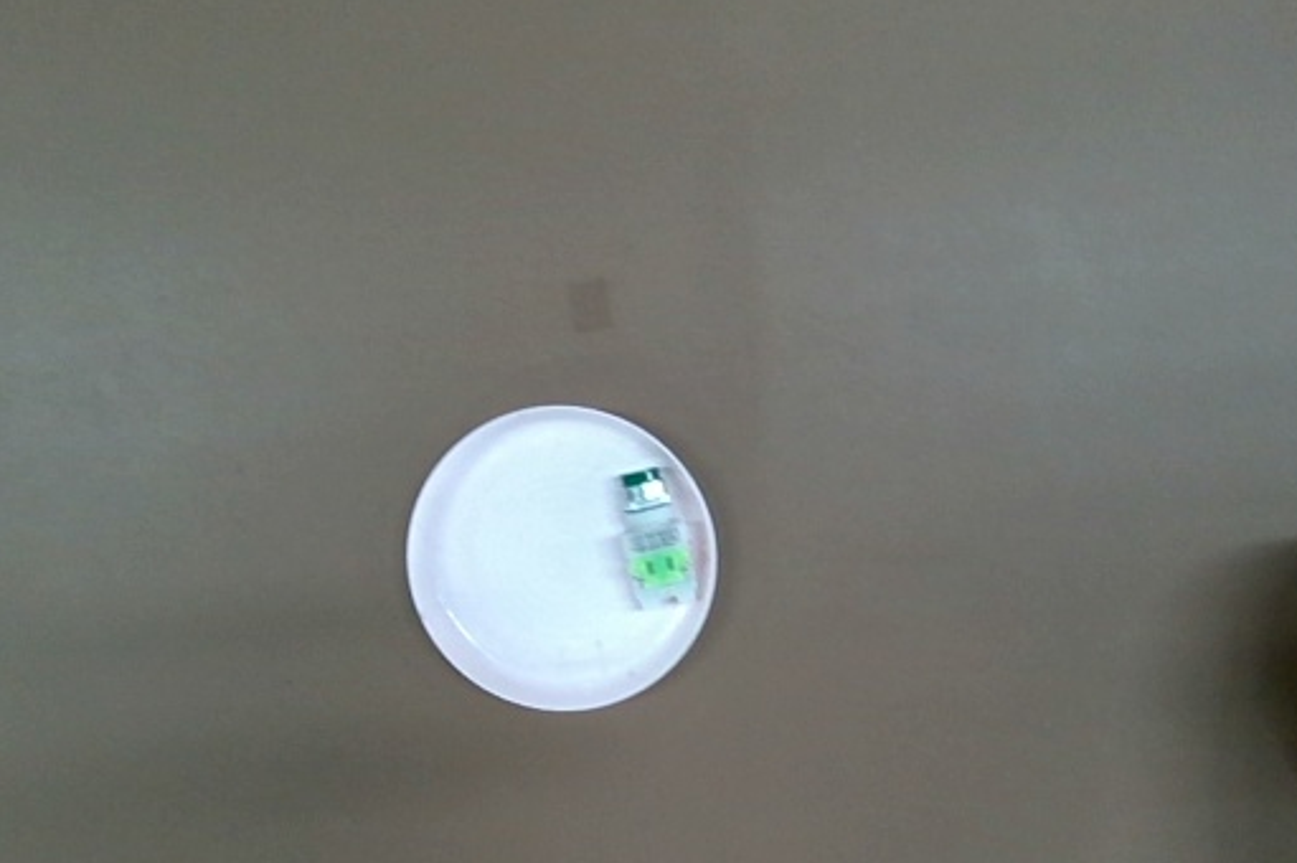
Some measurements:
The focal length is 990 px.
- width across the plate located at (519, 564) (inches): 7
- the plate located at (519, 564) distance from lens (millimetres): 603
